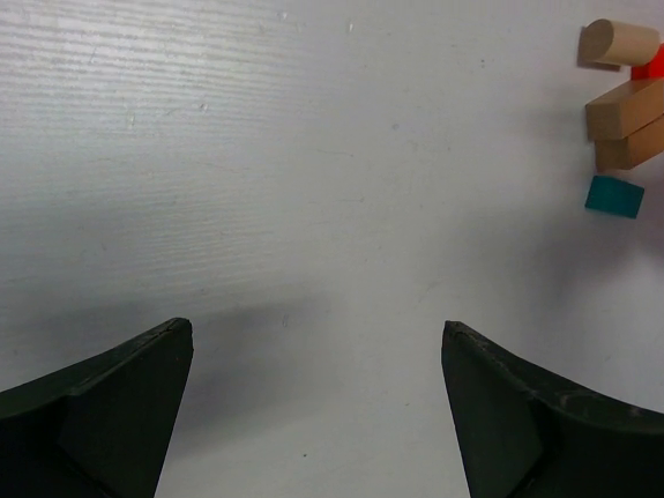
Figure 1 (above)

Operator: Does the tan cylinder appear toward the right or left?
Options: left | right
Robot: right
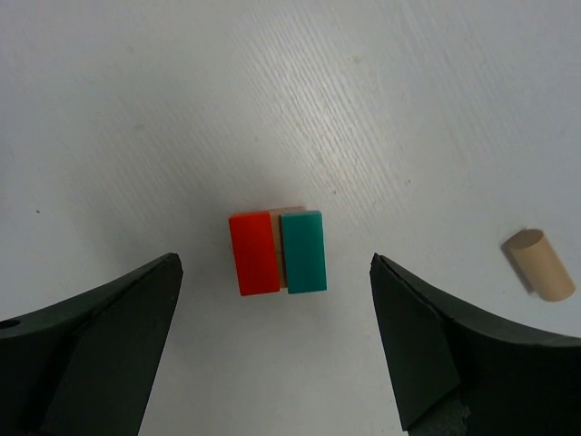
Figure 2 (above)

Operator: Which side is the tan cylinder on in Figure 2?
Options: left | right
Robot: right
